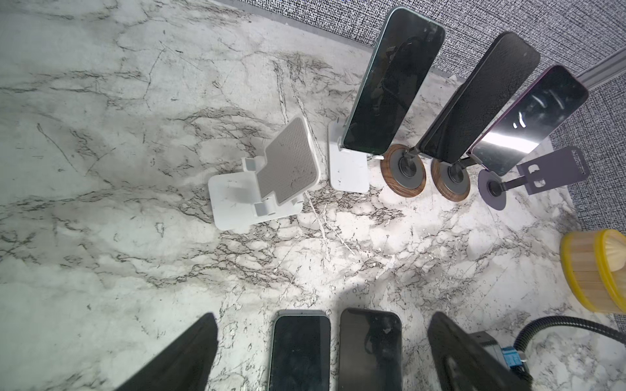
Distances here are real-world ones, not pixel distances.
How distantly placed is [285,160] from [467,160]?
1.168ft

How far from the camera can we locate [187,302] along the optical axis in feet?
0.761

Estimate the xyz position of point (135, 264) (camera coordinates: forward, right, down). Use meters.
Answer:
(0.225, -0.194, 0.062)

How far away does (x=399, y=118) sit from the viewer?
0.928 feet

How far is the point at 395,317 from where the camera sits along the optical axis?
0.296 meters

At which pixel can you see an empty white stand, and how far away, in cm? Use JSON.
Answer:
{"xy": [284, 162], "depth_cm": 21.7}

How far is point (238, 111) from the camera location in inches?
12.25

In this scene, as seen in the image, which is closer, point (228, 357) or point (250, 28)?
point (228, 357)

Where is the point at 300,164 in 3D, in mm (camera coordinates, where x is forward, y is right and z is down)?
(202, -20, -31)

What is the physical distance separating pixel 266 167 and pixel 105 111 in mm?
201

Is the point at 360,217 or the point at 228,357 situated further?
the point at 360,217

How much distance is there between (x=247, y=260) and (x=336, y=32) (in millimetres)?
453

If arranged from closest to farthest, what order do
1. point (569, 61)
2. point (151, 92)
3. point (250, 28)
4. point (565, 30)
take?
point (151, 92) < point (250, 28) < point (565, 30) < point (569, 61)

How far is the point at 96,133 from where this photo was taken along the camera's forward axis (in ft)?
0.800

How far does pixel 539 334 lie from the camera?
1.315ft

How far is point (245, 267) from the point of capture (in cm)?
26.1

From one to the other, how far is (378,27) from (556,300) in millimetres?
637

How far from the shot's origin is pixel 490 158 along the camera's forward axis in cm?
35.3
